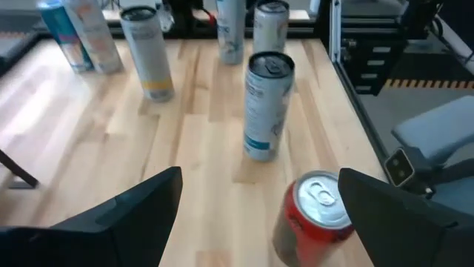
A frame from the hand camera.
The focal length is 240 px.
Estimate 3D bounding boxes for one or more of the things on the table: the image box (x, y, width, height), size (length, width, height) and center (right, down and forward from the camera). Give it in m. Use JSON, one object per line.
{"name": "white slim can", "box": [244, 51, 51, 110], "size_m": [0.053, 0.051, 0.156], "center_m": [0.037, -0.023, 0.328]}

